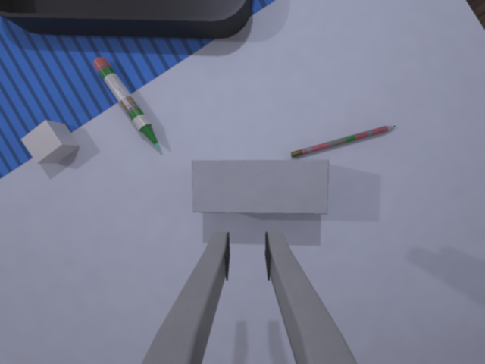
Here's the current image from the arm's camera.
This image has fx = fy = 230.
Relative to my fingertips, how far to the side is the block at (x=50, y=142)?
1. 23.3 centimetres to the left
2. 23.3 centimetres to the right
1
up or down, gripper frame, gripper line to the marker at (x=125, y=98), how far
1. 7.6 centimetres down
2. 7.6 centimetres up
2
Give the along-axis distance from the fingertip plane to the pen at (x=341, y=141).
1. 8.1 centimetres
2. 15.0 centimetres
2
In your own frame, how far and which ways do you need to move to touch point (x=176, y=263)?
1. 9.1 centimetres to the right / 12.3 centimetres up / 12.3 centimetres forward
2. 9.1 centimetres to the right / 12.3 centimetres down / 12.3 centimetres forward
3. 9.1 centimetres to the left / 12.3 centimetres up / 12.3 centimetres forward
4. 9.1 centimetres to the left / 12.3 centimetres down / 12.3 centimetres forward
4
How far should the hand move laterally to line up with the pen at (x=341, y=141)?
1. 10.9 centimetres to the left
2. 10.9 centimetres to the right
2
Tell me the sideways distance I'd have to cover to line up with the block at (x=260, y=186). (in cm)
1.3 centimetres to the right
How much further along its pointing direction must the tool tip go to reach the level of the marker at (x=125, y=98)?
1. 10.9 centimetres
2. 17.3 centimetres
2
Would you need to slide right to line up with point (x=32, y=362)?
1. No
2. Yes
1
